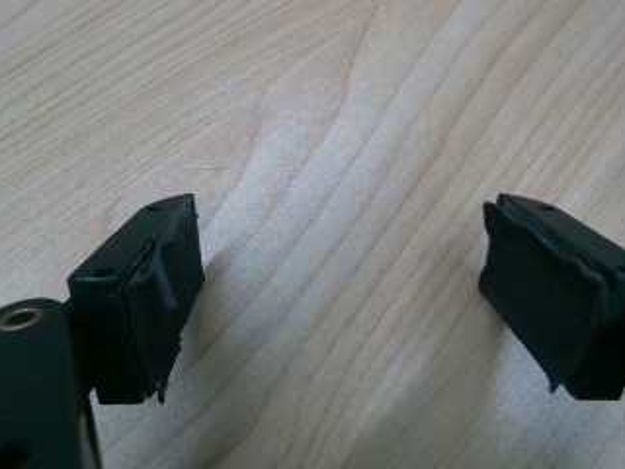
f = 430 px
Tell me the distance from the camera to the spot at pixel (55,22). Use a full sentence. From the viewpoint of this photo, the spot at pixel (55,22) is 0.14 meters away.
What is the Euclidean distance between the spot at pixel (502,122) and the spot at pixel (55,22)? Use a full sentence. The distance from the spot at pixel (502,122) to the spot at pixel (55,22) is 0.15 meters.
What is the distance between the spot at pixel (575,18) and the spot at pixel (317,333), measured point to point? Use a full sentence. The 3D distance between the spot at pixel (575,18) and the spot at pixel (317,333) comes to 0.14 meters.
